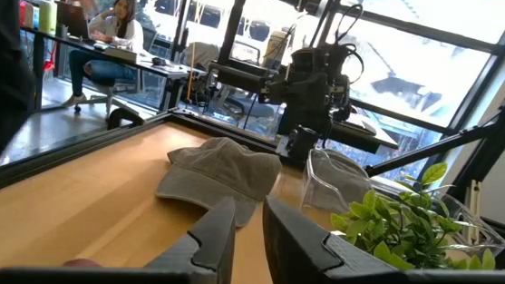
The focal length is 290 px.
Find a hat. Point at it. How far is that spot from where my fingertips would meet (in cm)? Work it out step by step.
Where the fingertips would meet: pixel (245, 208), depth ≈ 11.0 cm
Hat: pixel (218, 171), depth ≈ 47.7 cm
Ahead = object depth − fingertip depth = 47.7 − 11.0 = 36.7 cm
Right of the fingertips ≈ -0.9 cm
Down from the fingertips ≈ 0.4 cm
Distance = √(ahead² + right² + down²) = √(36.7² + (-0.9)² + 0.4²) = 36.7 cm
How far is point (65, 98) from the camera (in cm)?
310.2
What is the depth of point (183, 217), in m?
0.420
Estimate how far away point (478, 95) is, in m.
2.952
